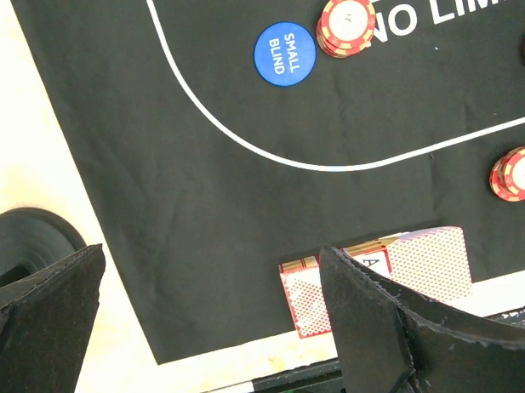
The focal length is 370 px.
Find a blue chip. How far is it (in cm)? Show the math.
Location: (284, 52)
Endpoints: (271, 82), (299, 25)
Span in pixels = sqrt((299 - 271)**2 + (82 - 25)**2) = 64 px
Actual span ~ 4.9 cm
Distance = focal length * actual span / span in pixels = 370 * 4.9 / 64 = 28.3 cm
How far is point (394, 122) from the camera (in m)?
0.298
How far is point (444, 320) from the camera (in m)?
0.077
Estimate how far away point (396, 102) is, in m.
0.294
